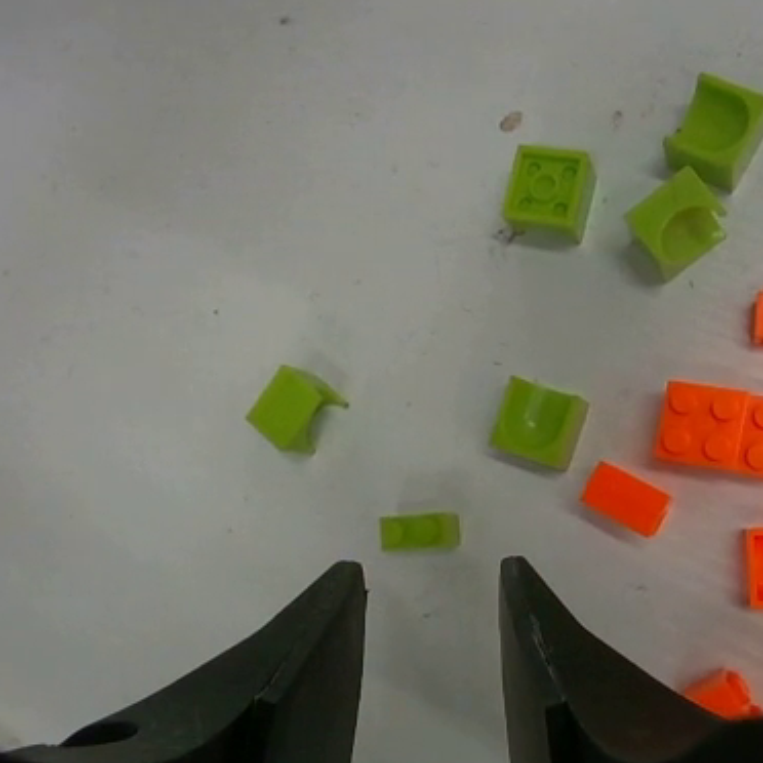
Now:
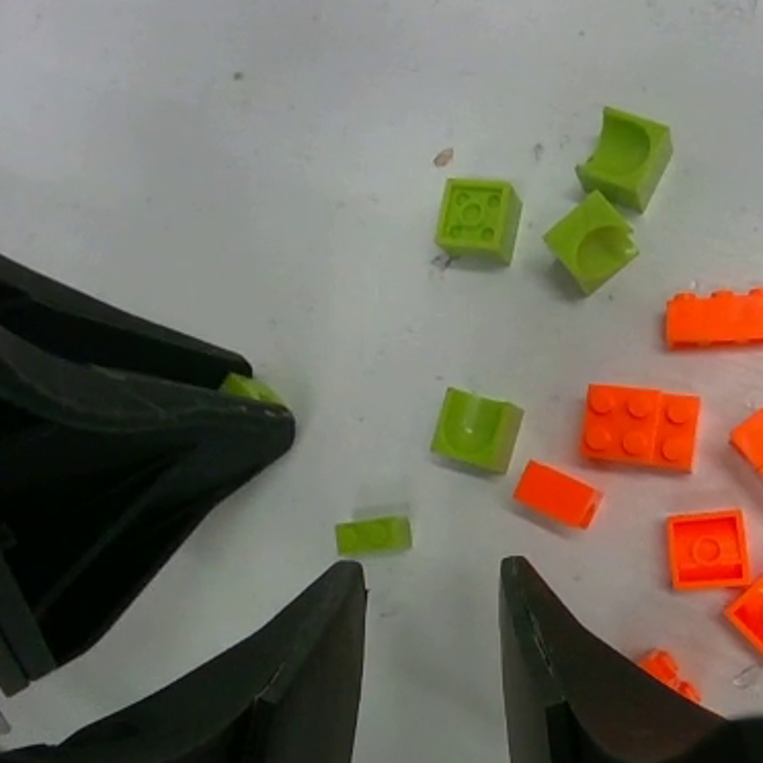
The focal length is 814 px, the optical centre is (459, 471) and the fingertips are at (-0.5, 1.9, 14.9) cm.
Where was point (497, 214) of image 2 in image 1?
[572, 187]
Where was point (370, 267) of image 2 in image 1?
[425, 239]
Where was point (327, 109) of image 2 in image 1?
[382, 62]
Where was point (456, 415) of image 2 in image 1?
[518, 406]
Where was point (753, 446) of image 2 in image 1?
out of view
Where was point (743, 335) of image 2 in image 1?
out of view
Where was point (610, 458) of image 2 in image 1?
[688, 462]
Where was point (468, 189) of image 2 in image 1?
[541, 159]
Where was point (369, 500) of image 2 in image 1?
[416, 493]
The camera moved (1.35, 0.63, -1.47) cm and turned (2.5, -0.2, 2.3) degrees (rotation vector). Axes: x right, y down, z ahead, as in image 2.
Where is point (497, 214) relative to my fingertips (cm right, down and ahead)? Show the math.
In image 1: (572, 187)
Lens distortion: small
Without the rotation = (572, 187) rotated by (-2.5, 0.2, -2.3) degrees = (563, 222)
Shift in x = 563 - 497 = 66 px
Pixels from centre = 563 - 459 = 104 px
Depth = (focal length × move right - pixels from centre × move ahead) / shift = (814 × 1.35 - 104 × (-1.47)) / 66 = (1098.9 - (-152.88)) / 66 = 1251.78 / 66 = 19.0 cm
Right of the camera = (x - centre x) × depth / focal length = (497 - 459) × 19.0 / 814 = 0.9 cm
Down from the camera = (y - centre y) × depth / focal length = (214 - 471) × 19.0 / 814 = -6.0 cm
Offset = (right, down, depth) - fingertips = (0.9, -6.0, 19.0) - (-0.5, 1.9, 14.9) = (1.4, -7.9, 4.1) cm
Between the fingers? no
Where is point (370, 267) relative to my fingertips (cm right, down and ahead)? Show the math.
In image 1: (425, 239)
Lens distortion: small
Without the rotation = (425, 239) rotated by (-2.5, 0.2, -2.3) degrees = (420, 278)
Shift in x = 420 - 370 = 50 px
Pixels from centre = 420 - 459 = -39 px
Depth = (focal length × move right - pixels from centre × move ahead) / shift = (814 × 1.35 - (-39) × (-1.47)) / 50 = (1098.9 - 57.33) / 50 = 1041.57 / 50 = 20.8 cm
Right of the camera = (x - centre x) × depth / focal length = (370 - 459) × 20.8 / 814 = -2.3 cm
Down from the camera = (y - centre y) × depth / focal length = (267 - 471) × 20.8 / 814 = -5.2 cm
Offset = (right, down, depth) - fingertips = (-2.3, -5.2, 20.8) - (-0.5, 1.9, 14.9) = (-1.8, -7.1, 5.9) cm
Between the fingers? no
